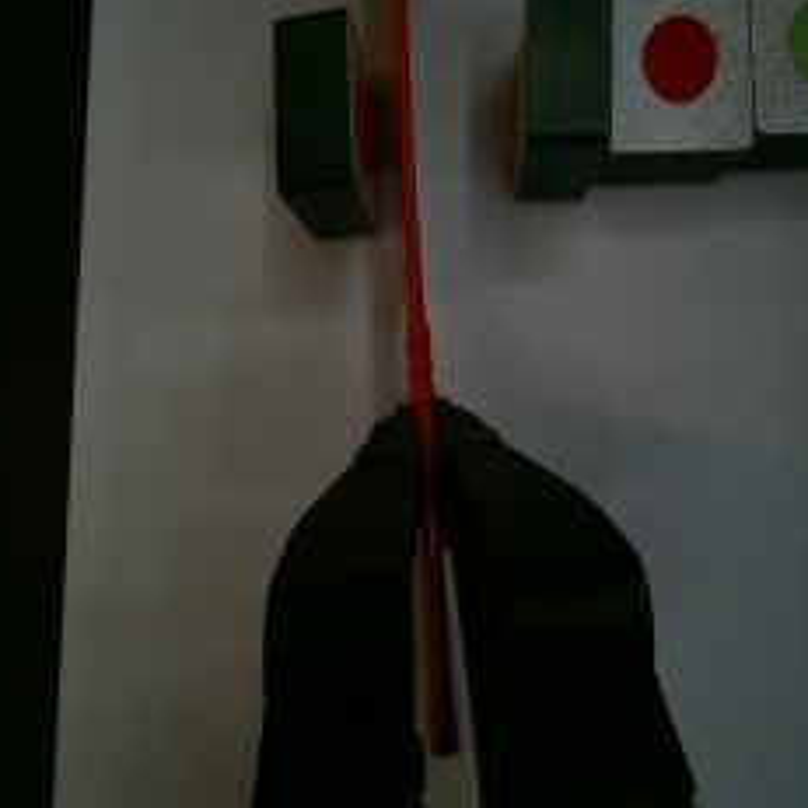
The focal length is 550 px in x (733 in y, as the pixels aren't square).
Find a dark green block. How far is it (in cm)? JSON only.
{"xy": [564, 57], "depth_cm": 11.6}
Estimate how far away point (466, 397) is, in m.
0.148
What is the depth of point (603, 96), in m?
0.115
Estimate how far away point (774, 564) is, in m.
0.136
